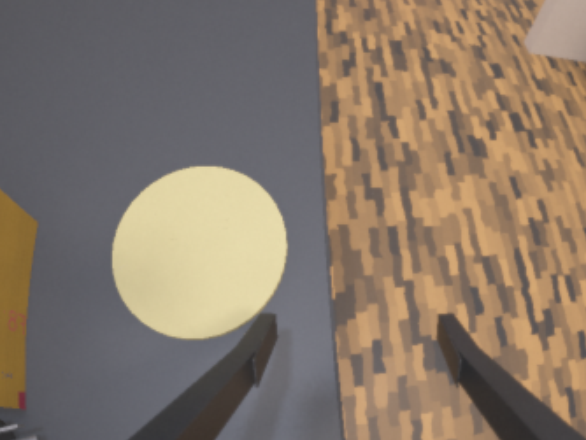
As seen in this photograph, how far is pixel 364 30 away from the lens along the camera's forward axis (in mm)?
1502

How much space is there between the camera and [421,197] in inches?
46.18

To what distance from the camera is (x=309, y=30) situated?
261mm

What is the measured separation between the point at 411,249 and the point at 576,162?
0.753 m

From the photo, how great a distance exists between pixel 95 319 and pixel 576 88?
185.5 centimetres

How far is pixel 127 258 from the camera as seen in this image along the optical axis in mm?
190

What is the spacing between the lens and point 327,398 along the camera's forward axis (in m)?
0.164

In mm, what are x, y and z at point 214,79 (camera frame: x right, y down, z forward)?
(-51, -86, 243)

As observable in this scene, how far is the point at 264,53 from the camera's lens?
0.252 metres

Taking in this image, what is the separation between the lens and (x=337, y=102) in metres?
1.336

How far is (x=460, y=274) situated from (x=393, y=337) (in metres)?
0.265

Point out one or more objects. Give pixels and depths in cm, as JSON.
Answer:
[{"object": "coaster", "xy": [199, 253], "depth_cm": 19.0}]

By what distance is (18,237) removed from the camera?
0.184 m

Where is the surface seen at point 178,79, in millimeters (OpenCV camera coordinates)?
(-75, -87, 244)
